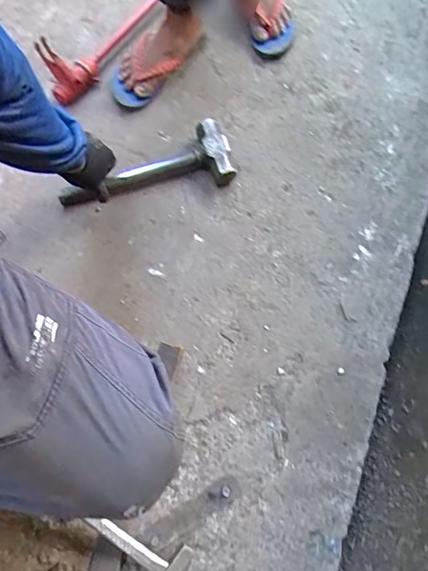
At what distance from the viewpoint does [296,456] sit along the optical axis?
74.4 cm

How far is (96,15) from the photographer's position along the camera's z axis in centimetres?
102.3

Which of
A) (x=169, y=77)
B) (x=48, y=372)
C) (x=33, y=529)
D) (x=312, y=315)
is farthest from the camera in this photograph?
(x=169, y=77)

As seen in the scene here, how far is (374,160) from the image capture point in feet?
3.053

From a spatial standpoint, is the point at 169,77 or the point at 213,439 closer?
the point at 213,439

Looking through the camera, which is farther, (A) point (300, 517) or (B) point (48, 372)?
(A) point (300, 517)

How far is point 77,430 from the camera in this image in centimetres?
40.7

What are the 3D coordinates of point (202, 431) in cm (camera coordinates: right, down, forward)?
(-1.8, 24.2, 75.2)

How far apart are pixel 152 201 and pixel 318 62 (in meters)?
0.481

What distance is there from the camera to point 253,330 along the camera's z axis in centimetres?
81.0

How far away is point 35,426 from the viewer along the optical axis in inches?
15.59

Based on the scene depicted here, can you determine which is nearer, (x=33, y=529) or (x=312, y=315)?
(x=33, y=529)

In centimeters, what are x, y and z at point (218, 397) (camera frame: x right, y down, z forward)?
(0.8, 19.0, 76.9)

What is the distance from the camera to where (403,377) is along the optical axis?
90.7cm

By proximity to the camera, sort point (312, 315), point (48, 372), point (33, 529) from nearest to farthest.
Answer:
point (48, 372) → point (33, 529) → point (312, 315)

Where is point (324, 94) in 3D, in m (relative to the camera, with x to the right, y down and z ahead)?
(0.237, -0.408, 0.968)

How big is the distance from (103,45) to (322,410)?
0.873 metres

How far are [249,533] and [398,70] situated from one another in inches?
37.91

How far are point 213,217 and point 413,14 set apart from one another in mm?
675

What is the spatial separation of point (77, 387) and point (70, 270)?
0.453 m

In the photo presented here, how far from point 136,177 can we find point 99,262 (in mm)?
185

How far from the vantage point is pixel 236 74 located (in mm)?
954

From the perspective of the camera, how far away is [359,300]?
83.7 centimetres
